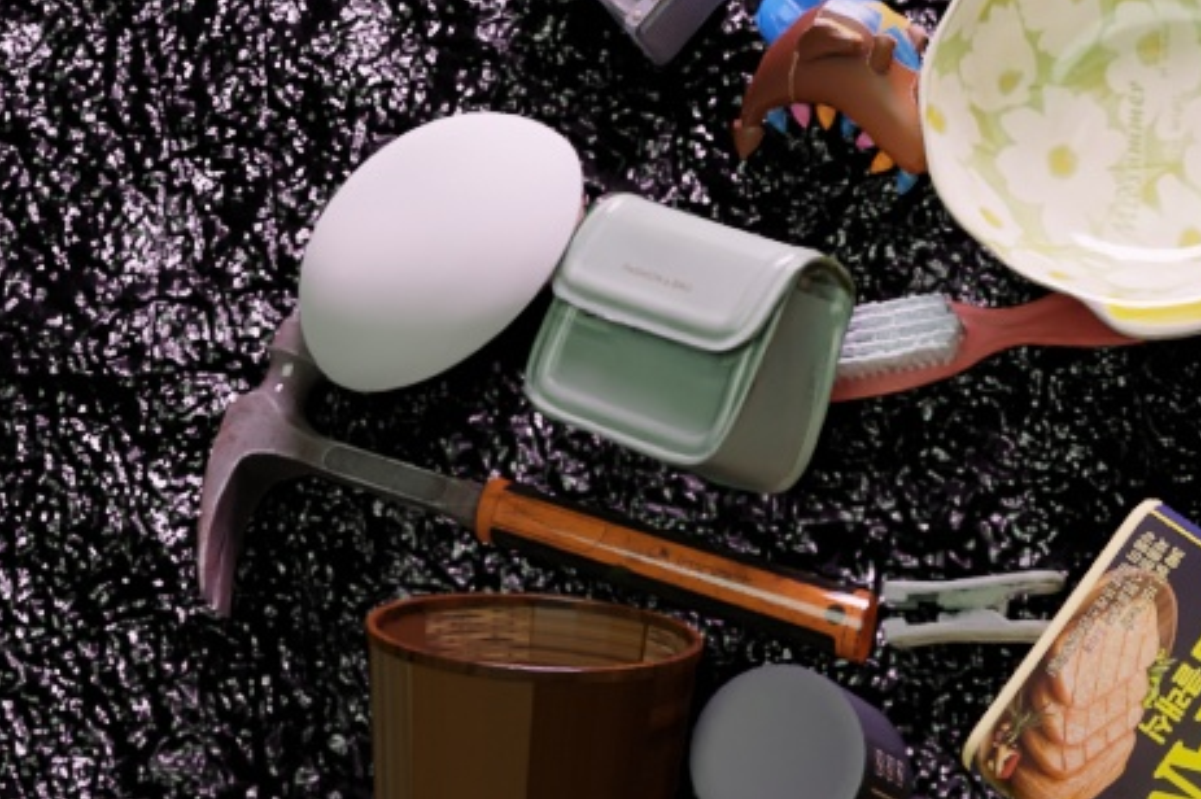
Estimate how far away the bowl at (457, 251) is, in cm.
105.3
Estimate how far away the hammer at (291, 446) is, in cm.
103.4
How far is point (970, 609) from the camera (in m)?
0.966
